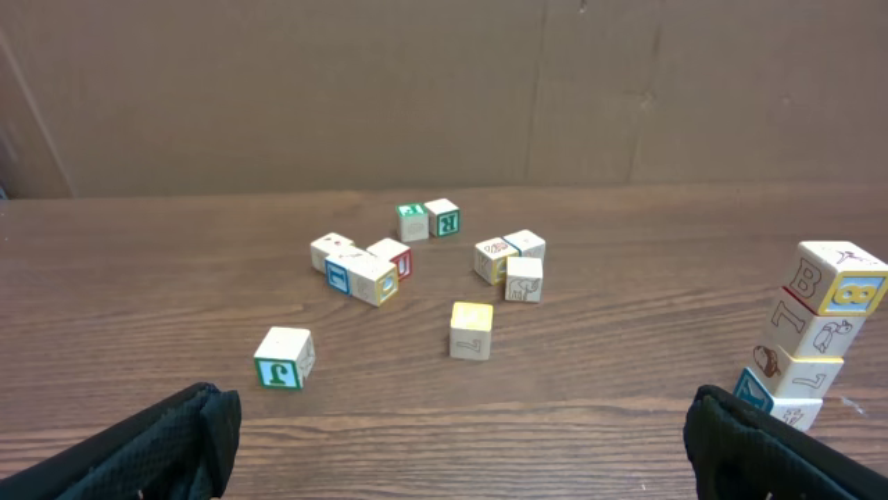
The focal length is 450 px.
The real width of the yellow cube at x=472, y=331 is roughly 3.0 centimeters.
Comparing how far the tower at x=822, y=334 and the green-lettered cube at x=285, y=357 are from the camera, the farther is the green-lettered cube.
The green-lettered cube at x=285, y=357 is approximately 4.1 centimeters in width.
